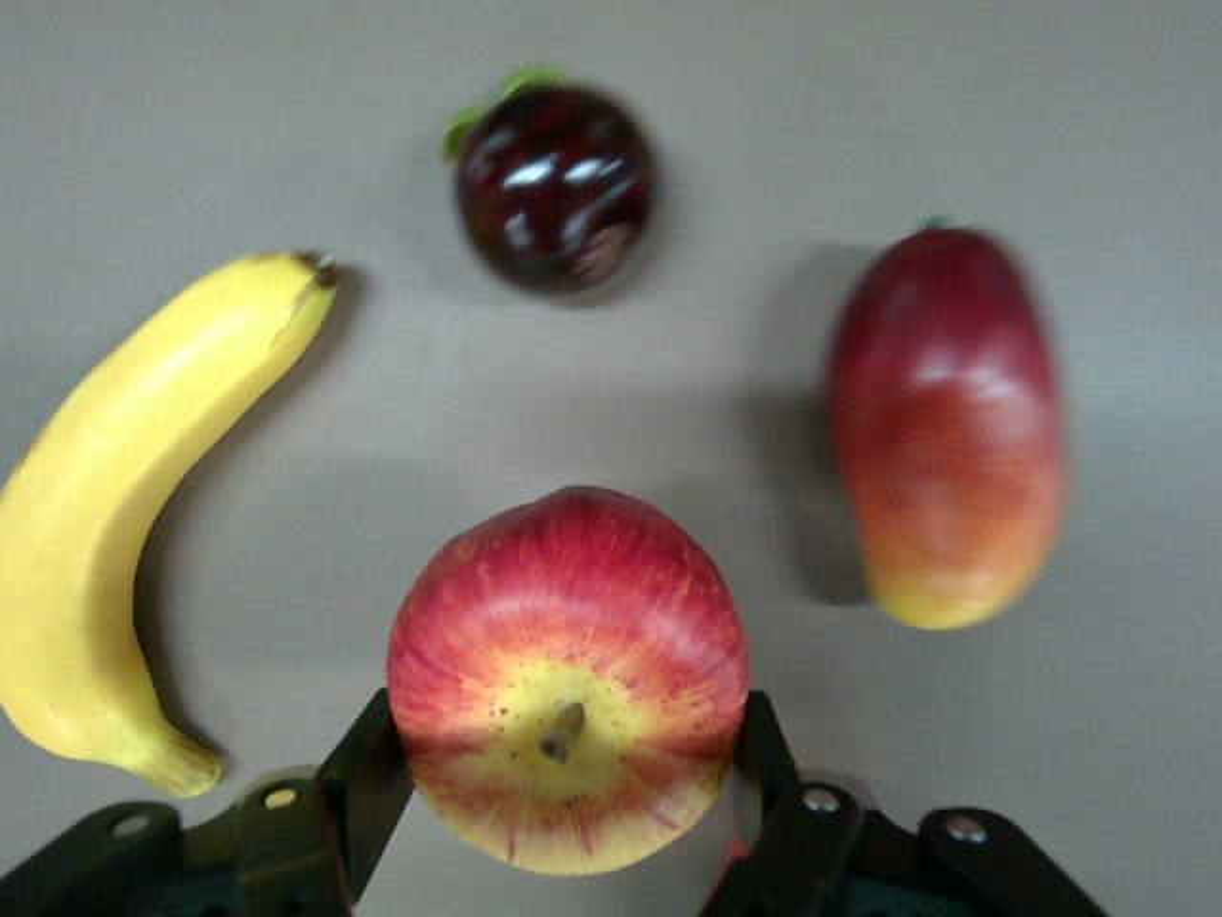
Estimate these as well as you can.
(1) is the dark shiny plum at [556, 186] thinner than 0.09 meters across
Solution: Yes.
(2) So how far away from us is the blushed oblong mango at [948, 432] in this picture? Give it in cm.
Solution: Approx. 20.3 centimeters.
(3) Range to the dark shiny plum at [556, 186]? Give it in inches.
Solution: Approx. 7.9 inches.
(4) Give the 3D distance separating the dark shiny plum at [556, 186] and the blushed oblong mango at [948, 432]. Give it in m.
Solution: Approx. 0.127 meters.
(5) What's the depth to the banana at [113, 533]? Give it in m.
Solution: Approx. 0.231 meters.
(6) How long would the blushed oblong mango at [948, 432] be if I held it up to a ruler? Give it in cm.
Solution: Approx. 11.8 centimeters.
